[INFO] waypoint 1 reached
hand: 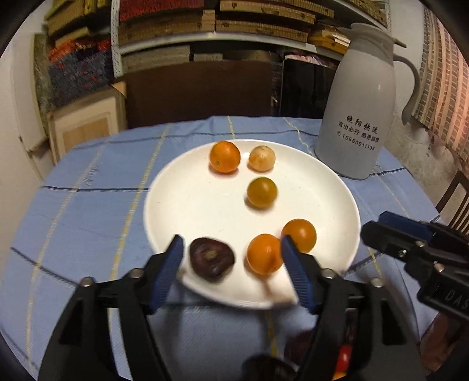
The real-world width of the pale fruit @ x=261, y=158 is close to 0.040m.
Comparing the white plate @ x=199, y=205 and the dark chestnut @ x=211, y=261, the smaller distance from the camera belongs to the dark chestnut.
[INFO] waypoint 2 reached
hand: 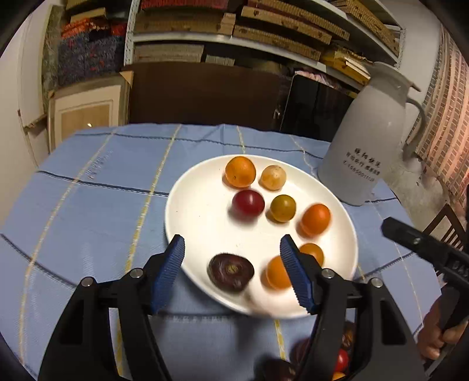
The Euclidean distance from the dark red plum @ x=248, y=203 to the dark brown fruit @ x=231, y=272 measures 0.087m.
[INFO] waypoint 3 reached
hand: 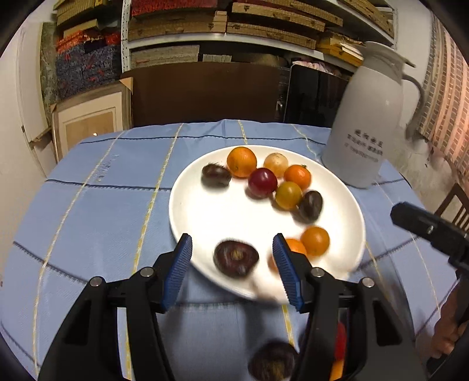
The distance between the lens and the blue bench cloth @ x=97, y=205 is 0.223m.
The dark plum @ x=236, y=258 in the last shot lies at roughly 0.157m from the camera.
